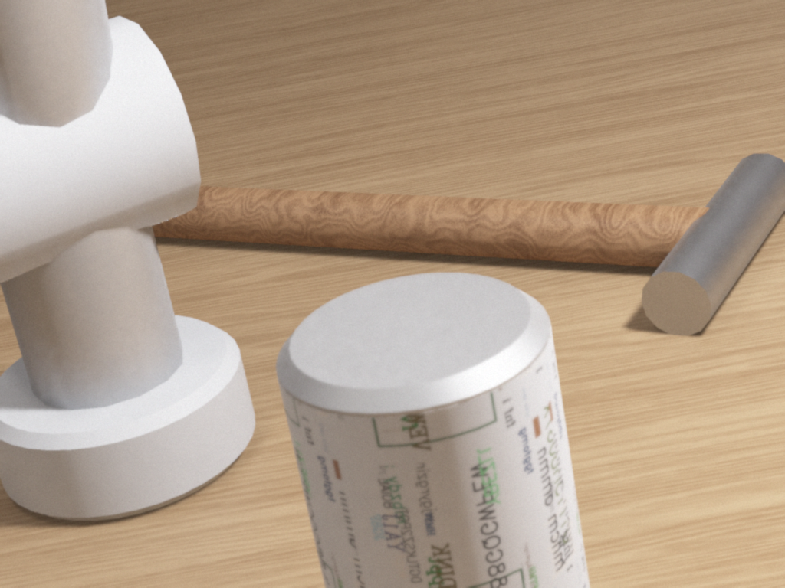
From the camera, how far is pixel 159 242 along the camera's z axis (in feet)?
2.654

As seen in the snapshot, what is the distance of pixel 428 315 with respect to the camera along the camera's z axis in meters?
0.414

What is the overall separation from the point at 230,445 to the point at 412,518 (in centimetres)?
21.7

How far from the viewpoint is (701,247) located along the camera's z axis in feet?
2.113

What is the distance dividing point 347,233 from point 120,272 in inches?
7.26

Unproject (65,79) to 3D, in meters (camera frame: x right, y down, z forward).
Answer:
(-0.102, -0.067, 0.541)

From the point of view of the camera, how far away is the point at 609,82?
900mm

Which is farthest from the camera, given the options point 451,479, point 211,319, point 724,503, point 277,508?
point 211,319

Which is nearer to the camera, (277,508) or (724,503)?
(724,503)

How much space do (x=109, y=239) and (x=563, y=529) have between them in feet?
0.720

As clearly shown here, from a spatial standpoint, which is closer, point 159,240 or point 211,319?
point 211,319

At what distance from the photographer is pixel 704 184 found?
76.1 centimetres

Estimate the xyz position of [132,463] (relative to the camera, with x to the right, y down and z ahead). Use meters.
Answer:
(-0.087, 0.057, 0.580)

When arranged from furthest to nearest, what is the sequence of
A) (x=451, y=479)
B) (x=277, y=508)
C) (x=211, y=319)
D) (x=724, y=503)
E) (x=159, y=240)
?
(x=159, y=240) → (x=211, y=319) → (x=277, y=508) → (x=724, y=503) → (x=451, y=479)

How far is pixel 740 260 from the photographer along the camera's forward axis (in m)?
0.656

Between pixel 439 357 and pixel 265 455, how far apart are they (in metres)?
0.231

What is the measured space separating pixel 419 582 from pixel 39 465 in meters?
0.221

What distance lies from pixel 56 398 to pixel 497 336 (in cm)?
24.3

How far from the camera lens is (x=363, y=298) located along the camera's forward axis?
42.8cm

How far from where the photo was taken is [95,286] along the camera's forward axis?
0.574 meters

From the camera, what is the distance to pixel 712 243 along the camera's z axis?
64.8cm

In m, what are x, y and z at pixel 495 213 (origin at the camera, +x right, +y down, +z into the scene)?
(0.042, -0.033, 0.712)

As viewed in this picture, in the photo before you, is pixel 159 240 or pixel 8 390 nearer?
pixel 8 390
